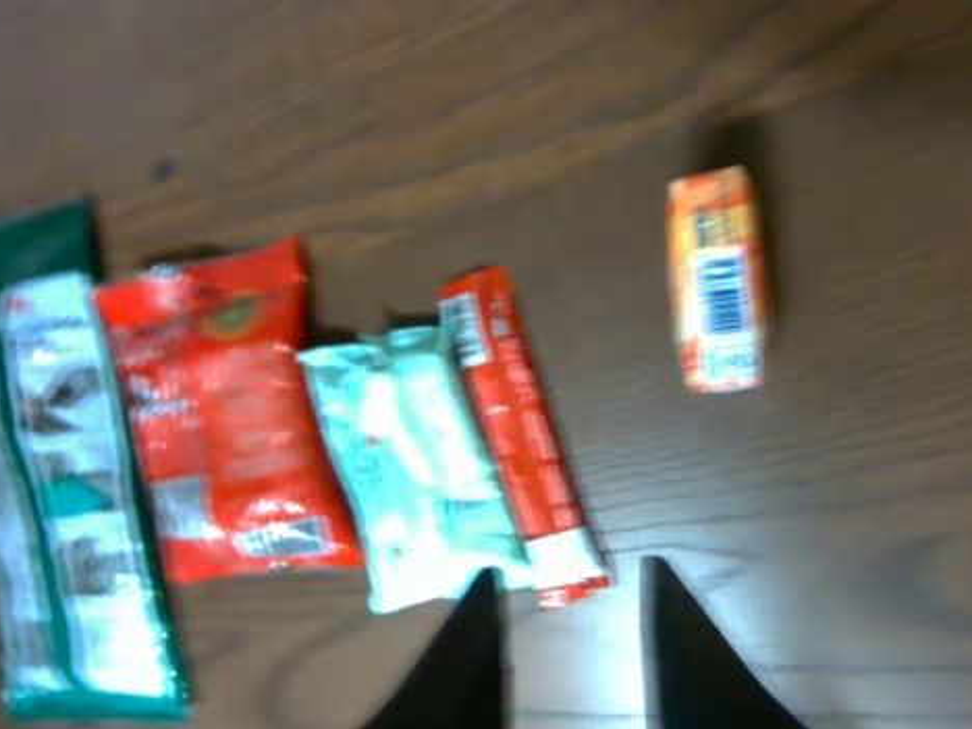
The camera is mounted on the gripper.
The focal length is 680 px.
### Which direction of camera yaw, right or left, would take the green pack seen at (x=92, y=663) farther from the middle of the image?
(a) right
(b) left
(a)

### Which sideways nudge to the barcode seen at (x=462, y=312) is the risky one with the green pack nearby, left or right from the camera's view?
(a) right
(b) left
(b)

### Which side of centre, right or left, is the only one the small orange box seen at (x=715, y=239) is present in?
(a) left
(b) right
(b)

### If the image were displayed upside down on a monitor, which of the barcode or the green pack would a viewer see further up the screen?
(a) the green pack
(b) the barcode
(a)

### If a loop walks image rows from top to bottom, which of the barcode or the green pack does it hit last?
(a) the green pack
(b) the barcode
(a)

